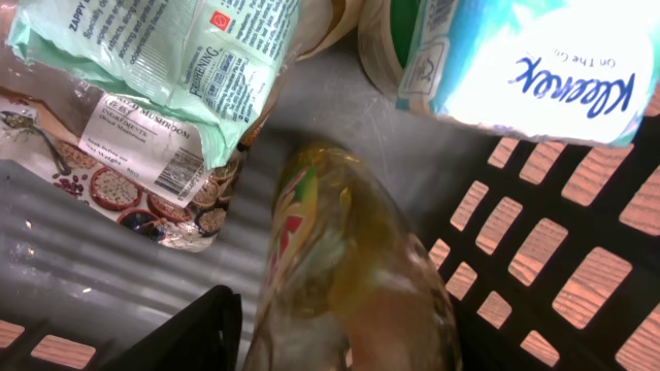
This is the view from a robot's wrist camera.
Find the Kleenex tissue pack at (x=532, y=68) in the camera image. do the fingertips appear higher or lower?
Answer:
The fingertips are lower in the camera image.
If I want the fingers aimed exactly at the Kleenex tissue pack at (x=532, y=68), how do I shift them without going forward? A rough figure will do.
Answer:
Roughly 4 cm right and 6 cm up.
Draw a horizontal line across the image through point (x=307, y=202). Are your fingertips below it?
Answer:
Yes.
